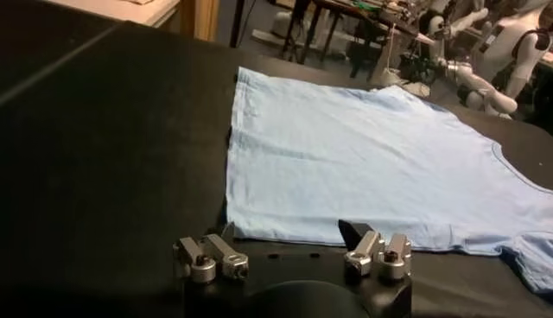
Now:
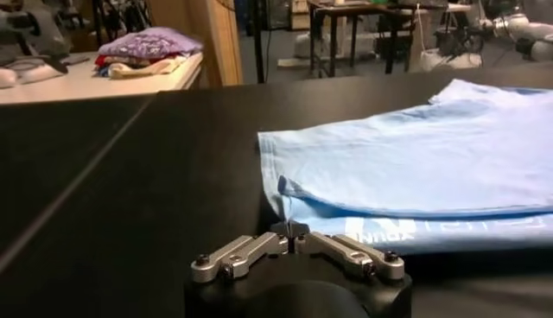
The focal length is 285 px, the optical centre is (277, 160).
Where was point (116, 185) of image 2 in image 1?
[67, 102]
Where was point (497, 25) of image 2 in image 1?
[449, 66]
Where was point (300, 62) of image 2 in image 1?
[274, 39]
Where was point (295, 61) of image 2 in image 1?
[270, 37]
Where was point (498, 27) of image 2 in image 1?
[450, 68]
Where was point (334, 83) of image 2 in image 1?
[302, 69]
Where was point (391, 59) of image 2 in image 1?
[358, 65]
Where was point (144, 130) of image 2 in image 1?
[106, 56]
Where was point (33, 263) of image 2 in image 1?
out of view
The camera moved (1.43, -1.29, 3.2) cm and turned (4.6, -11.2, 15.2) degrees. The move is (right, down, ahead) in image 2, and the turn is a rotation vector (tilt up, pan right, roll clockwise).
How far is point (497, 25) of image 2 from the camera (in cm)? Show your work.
Same point in image 1: (449, 66)
Lens distortion: small
Without the rotation = (449, 66) rotated by (-4.6, 11.2, -15.2) degrees = (495, 26)
Parallax in x = 495 - 497 = -2 px, too small to triangulate
Depth by eye ~ 142.3 cm
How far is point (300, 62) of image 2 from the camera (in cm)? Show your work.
Same point in image 1: (274, 39)
Lens distortion: small
Without the rotation = (274, 39) rotated by (-4.6, 11.2, -15.2) degrees = (301, 62)
Parallax in x = 301 - 300 = 1 px, too small to triangulate
Depth by eye ~ 366.5 cm
